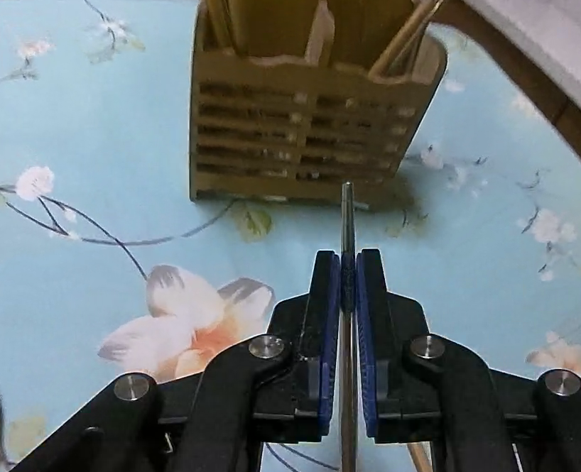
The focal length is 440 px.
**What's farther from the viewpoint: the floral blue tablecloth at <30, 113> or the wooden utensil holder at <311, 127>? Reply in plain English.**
Out of the floral blue tablecloth at <30, 113> and the wooden utensil holder at <311, 127>, the one further from the camera is the floral blue tablecloth.

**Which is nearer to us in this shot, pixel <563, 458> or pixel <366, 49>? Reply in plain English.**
Between pixel <563, 458> and pixel <366, 49>, the one closer to the camera is pixel <563, 458>.

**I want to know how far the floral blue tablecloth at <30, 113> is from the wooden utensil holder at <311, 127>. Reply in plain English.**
A string stretched from the floral blue tablecloth at <30, 113> to the wooden utensil holder at <311, 127> would measure 24.1 cm.

